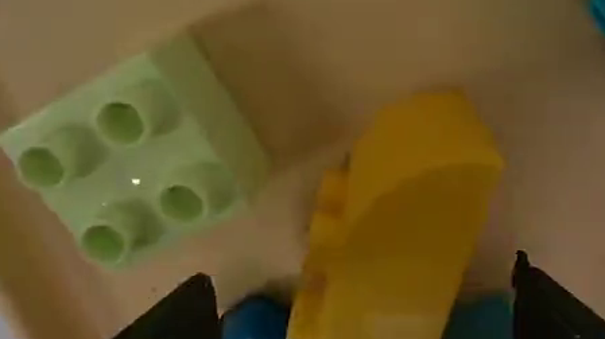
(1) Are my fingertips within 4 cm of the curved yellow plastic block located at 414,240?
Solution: Yes.
